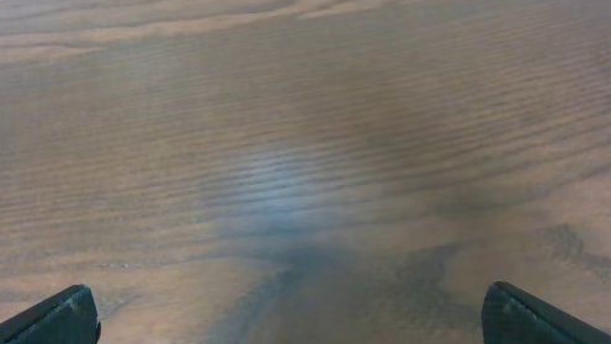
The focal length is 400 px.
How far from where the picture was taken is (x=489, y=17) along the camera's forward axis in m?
0.28

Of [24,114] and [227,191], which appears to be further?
[24,114]

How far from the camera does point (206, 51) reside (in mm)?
272

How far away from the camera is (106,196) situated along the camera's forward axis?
0.21 metres

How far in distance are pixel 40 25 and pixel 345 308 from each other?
0.30m

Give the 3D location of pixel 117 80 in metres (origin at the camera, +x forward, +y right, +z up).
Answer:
(0.259, -0.126, 0.061)

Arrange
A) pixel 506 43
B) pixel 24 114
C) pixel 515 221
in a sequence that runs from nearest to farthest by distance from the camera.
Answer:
pixel 515 221 < pixel 24 114 < pixel 506 43

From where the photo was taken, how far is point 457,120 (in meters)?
0.24

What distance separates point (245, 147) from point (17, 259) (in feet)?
0.43

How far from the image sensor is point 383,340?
0.18m

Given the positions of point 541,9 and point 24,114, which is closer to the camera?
point 24,114

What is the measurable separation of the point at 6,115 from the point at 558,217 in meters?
0.33

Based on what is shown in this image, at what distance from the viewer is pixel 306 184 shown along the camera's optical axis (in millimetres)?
217

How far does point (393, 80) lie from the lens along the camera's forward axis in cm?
25.4

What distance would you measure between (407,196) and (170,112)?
14.9 cm

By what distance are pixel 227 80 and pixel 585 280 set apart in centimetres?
22.1

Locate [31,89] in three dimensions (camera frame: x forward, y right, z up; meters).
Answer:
(0.257, -0.185, 0.056)

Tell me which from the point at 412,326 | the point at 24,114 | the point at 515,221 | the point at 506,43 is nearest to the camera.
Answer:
the point at 412,326

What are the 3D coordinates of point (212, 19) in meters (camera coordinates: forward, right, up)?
(0.288, -0.068, 0.112)

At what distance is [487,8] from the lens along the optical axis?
0.944ft

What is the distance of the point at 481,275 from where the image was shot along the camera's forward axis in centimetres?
19.1

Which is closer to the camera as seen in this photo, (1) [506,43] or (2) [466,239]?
(2) [466,239]

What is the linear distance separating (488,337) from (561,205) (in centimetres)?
14.4
